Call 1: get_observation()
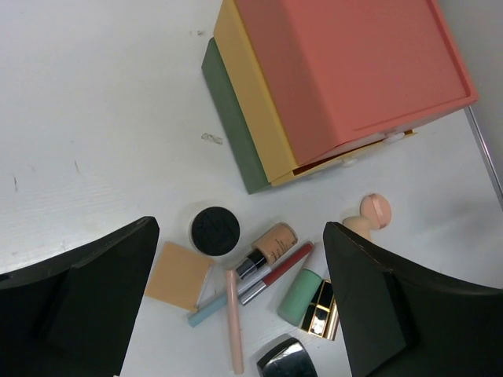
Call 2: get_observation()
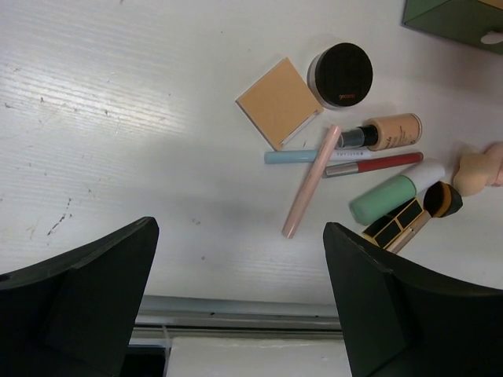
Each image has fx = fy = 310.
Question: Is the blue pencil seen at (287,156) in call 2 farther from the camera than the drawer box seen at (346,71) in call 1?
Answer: yep

